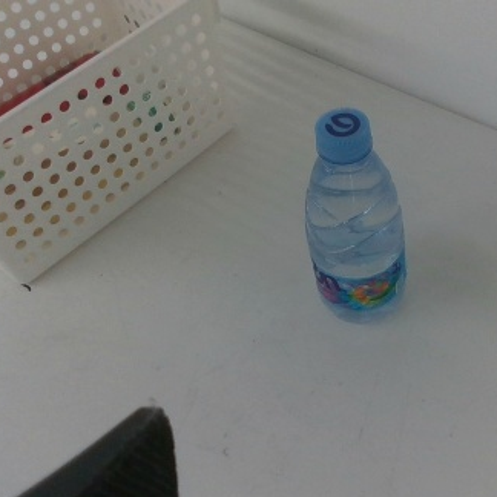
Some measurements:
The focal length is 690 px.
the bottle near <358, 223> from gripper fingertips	30.5 centimetres
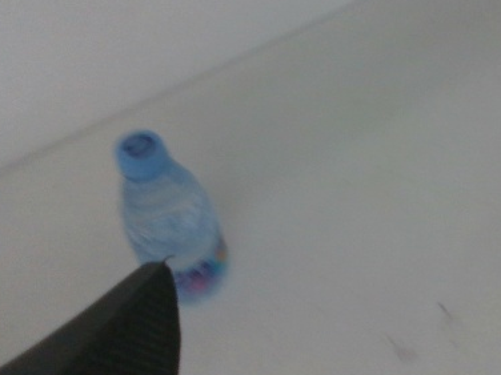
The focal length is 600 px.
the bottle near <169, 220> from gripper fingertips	32.7 centimetres
